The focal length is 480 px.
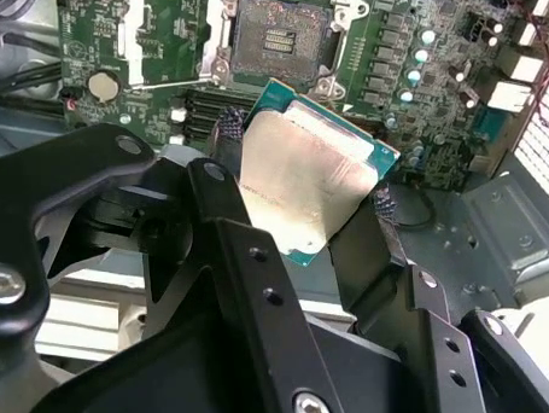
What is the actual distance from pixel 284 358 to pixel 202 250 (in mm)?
30

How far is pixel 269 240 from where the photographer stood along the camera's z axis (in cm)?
9.4

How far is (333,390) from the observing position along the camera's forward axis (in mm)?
68

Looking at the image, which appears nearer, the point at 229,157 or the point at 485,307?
the point at 229,157

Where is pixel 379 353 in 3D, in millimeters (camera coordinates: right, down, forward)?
(20, 28, 90)

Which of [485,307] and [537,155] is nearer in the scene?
[485,307]

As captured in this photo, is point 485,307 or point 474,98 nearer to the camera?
point 485,307

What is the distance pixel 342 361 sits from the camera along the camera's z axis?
8.3cm

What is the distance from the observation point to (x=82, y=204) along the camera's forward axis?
0.304 ft

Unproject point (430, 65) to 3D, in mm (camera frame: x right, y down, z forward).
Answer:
(103, -93, 321)

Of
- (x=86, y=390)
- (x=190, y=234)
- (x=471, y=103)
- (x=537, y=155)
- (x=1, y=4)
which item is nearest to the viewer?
(x=86, y=390)

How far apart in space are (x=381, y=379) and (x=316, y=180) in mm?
73

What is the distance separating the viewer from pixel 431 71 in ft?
1.06

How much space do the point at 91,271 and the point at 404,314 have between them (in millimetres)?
168

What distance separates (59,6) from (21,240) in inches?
11.04

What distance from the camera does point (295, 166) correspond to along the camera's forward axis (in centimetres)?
14.5

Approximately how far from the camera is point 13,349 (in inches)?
2.42

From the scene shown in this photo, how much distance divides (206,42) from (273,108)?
0.579ft

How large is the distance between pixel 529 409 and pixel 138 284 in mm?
181

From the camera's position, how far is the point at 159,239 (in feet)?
0.36

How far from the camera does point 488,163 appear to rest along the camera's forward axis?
0.34 meters

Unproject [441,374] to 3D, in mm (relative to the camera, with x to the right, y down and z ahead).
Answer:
(29, 29, 83)

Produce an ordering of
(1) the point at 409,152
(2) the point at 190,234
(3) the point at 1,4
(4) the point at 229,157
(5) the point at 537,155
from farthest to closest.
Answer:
1. (1) the point at 409,152
2. (5) the point at 537,155
3. (3) the point at 1,4
4. (4) the point at 229,157
5. (2) the point at 190,234
